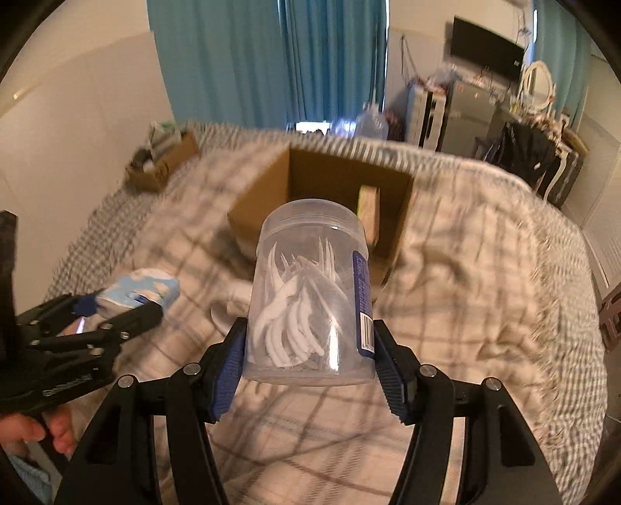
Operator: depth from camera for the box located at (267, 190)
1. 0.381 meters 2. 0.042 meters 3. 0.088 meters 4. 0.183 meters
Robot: 1
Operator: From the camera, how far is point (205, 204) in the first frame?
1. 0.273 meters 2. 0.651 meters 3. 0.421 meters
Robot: 3
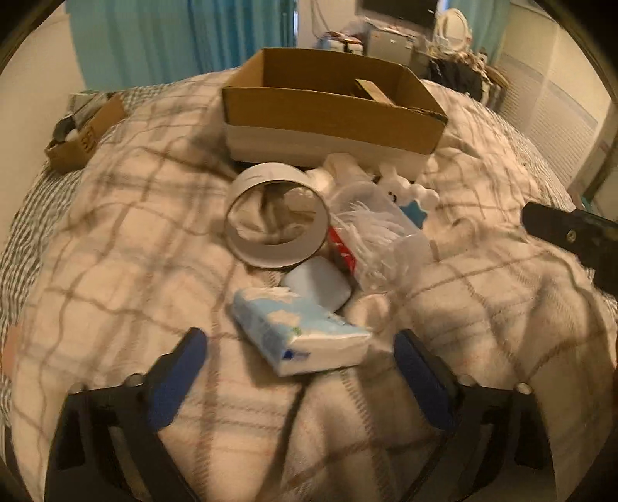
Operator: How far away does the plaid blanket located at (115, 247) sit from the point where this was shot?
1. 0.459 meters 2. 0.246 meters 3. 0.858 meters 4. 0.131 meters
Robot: 4
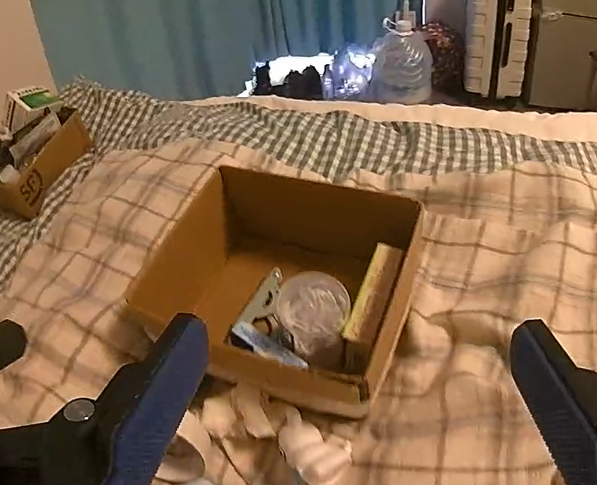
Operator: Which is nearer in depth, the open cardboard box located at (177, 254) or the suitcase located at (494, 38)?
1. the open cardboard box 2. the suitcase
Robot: 1
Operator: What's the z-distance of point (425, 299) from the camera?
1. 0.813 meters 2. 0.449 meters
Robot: 2
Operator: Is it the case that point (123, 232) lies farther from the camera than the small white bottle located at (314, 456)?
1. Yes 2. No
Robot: 1
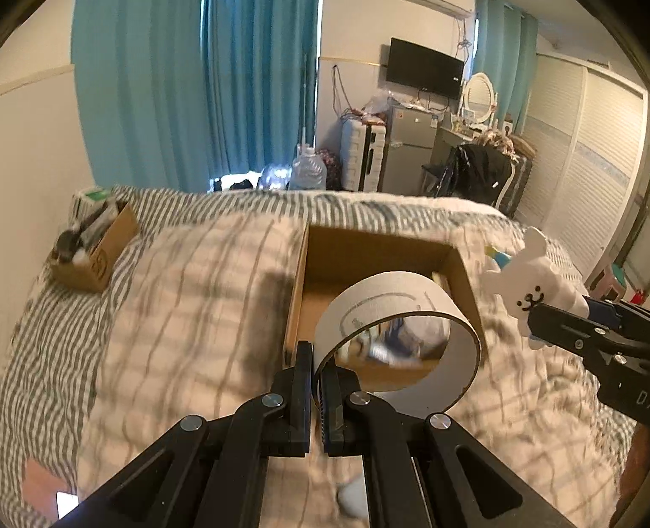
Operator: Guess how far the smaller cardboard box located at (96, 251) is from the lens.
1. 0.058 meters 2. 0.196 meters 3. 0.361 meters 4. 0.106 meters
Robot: 3
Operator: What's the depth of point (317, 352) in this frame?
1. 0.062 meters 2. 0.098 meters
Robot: 2
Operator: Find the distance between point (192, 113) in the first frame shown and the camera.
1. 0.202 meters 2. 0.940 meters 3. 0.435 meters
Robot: 2
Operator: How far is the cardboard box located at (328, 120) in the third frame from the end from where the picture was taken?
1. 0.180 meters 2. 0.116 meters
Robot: 1
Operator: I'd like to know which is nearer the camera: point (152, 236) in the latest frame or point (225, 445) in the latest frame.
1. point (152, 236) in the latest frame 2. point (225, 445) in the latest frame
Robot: 2
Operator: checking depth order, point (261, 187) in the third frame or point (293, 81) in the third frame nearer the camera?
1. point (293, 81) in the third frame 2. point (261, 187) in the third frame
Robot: 2
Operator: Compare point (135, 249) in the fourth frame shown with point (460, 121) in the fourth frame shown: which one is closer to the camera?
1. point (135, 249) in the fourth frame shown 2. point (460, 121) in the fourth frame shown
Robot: 1
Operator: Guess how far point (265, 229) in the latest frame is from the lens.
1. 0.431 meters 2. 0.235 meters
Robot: 1
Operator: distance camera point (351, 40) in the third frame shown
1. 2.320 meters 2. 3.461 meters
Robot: 1
